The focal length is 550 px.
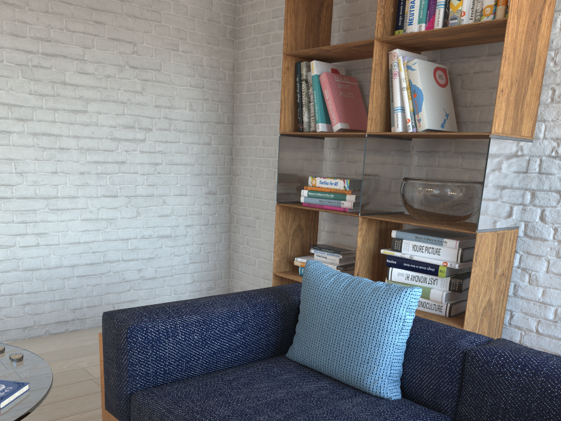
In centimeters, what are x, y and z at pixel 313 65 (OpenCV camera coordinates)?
(18, -78, 319)

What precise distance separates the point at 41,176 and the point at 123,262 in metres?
0.77

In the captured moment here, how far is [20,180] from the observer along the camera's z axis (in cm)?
334

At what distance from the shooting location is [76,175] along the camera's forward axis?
355 cm

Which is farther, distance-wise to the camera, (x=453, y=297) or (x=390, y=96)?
(x=390, y=96)

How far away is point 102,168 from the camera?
3665 mm

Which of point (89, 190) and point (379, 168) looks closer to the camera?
point (379, 168)

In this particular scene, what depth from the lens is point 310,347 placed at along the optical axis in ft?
6.62

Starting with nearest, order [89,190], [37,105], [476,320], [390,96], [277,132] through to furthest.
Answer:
1. [476,320]
2. [390,96]
3. [37,105]
4. [89,190]
5. [277,132]

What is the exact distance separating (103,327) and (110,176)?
1947 mm

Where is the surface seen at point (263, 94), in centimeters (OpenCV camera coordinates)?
(-12, -80, 405)

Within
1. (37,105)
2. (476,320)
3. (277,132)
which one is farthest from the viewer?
(277,132)

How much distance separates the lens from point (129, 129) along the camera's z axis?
3.77 meters

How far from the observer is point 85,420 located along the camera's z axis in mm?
2377

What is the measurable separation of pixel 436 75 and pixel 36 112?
7.42 feet

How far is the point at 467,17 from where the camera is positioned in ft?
8.22

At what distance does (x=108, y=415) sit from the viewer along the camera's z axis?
6.52ft

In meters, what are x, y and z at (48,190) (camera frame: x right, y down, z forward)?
(-1.42, -0.12, 3.45)

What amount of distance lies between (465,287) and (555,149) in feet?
2.35

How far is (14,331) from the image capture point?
11.0 feet

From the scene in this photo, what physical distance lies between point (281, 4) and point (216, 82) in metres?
0.69

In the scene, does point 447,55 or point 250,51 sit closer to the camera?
point 447,55

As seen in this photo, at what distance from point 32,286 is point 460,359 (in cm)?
272
